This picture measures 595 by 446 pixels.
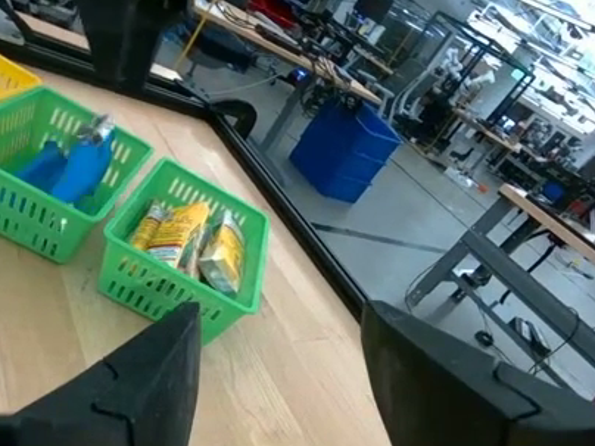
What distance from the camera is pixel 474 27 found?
474.4cm

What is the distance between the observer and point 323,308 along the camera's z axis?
1.604 ft

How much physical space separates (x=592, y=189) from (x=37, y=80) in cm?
302.9

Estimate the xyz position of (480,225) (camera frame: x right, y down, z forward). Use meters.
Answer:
(0.977, 0.020, 2.725)

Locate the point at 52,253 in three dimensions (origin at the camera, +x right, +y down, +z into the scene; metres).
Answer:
(-0.170, 0.021, 0.311)

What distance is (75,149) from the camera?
1.126ft

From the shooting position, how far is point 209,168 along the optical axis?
1.983 feet

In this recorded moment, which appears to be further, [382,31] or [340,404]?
[382,31]

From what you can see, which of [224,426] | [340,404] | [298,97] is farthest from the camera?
[298,97]

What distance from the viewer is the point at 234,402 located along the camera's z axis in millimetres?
318

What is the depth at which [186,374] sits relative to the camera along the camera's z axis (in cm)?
8.4

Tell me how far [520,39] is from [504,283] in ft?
9.723

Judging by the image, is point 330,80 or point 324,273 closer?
point 324,273

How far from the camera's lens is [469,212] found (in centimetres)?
510.9

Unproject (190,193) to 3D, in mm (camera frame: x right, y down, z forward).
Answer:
(-97, -27, 425)

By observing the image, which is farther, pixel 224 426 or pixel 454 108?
pixel 454 108

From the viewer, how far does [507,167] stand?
480.8cm

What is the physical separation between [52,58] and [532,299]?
8.095ft

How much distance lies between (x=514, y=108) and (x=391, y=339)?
16.984 feet

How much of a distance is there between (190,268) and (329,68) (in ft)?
9.297

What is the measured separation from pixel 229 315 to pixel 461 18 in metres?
5.105

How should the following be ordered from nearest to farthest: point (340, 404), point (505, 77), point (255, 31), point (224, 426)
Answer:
point (224, 426)
point (340, 404)
point (255, 31)
point (505, 77)

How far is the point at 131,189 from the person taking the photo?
1.528 feet
